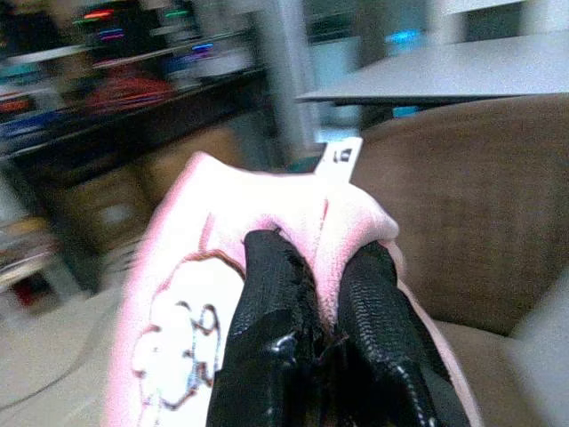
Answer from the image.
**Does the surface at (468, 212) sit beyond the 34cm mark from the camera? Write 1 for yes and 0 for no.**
1

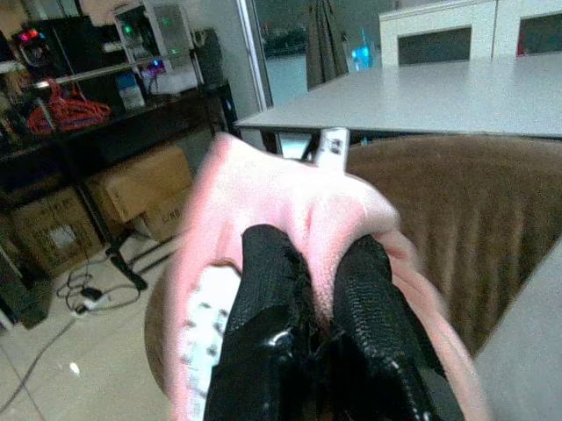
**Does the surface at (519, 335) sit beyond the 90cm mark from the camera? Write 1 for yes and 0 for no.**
0

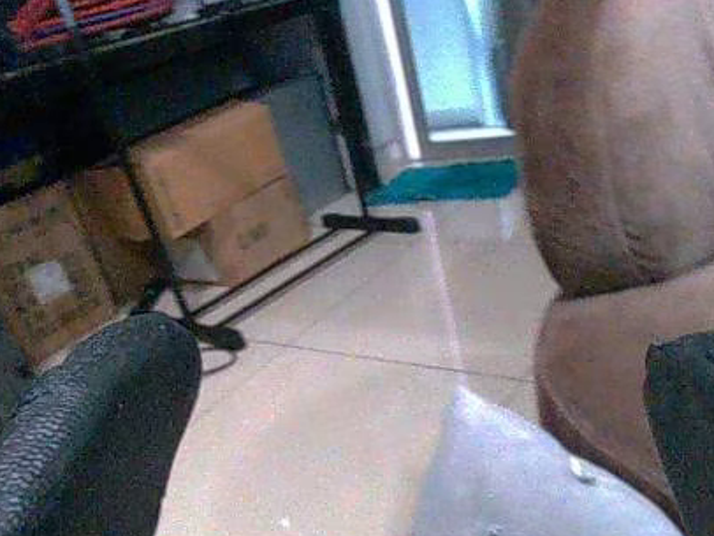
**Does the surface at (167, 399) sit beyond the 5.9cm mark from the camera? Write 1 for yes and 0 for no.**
1

